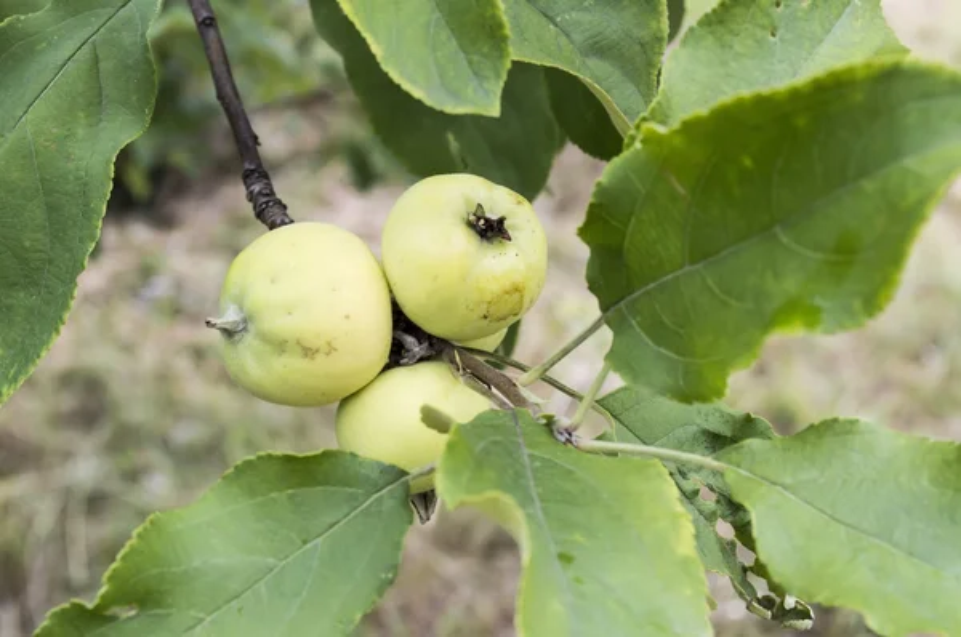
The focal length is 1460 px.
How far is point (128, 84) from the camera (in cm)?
43.7
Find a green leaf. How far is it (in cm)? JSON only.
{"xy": [689, 480], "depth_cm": 43.4}
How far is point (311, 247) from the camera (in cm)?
39.7
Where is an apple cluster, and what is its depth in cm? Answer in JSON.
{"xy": [351, 296], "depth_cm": 39.6}
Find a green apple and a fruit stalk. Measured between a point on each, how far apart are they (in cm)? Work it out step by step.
Green apple: at (305, 316), depth: about 39.2 cm
Fruit stalk: at (489, 376), depth: about 41.4 cm
Offset in the image plane: about 5.2 cm
Depth offset = 41.4 - 39.2 = 2.2 cm
Distance = sqrt(offset in the image plane^2 + depth offset^2) = sqrt(5.2^2 + 2.2^2) = 5.6 cm
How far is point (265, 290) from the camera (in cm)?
39.5
